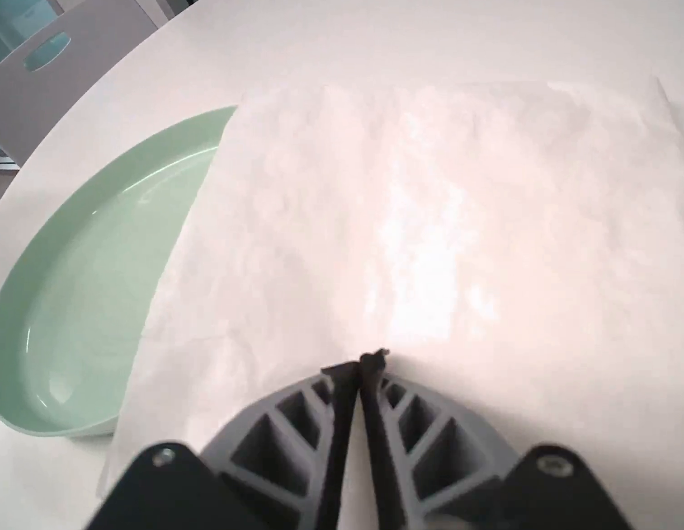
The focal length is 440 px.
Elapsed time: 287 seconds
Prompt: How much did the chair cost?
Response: I can't tell its price from the photo.

Prompt: Camera distance of the surface at [57, 183]? Answer in centimeters.
Response: 34.6 cm.

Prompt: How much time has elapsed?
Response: 287 seconds

Prompt: Depth order question: does the napkin at pixel [474, 221] come after the plate at pixel [85, 289] going away from the camera? Return a boolean.
Response: False

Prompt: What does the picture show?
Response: A gripper with closed fingers is over a white table holding a pale green dish partly covered by a sheet of white paper, with a grey chair behind.

